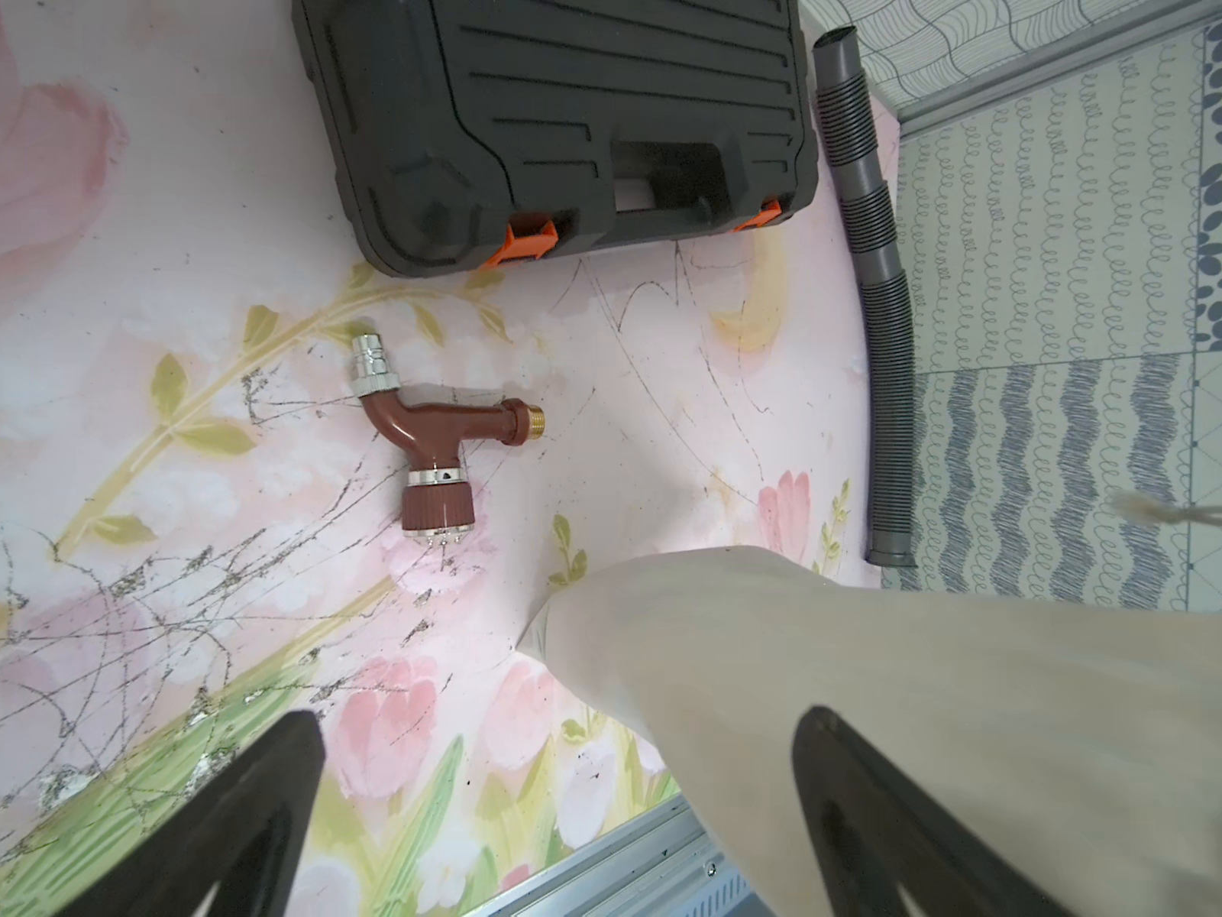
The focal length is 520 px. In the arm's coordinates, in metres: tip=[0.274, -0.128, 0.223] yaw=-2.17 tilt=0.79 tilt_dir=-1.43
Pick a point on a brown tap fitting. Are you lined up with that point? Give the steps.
Brown tap fitting: pixel (432, 444)
Spot straight below the gripper: (312, 565)
Offset right in the picture ≈ 0.053 m
Offset up in the picture ≈ 0.059 m
Picture right, in the arm's axes = (cos(yaw), sin(yaw)) = (cos(-2.17), sin(-2.17)) = (-0.564, -0.826)
Picture up, in the arm's axes = (-sin(yaw), cos(yaw)) = (0.826, -0.564)
Move = offset right · picture right + offset up · picture up = 0.053 · (-0.564, -0.826) + 0.059 · (0.826, -0.564) = (0.019, -0.077) m
New position = tip + move = (0.274, -0.128) + (0.019, -0.077) = (0.293, -0.205) m
Distance to move = √(0.019² + (-0.077)²) = 0.079 m
Lined up (within 0.02 m)? 0.079 ≥ 0.02, so no
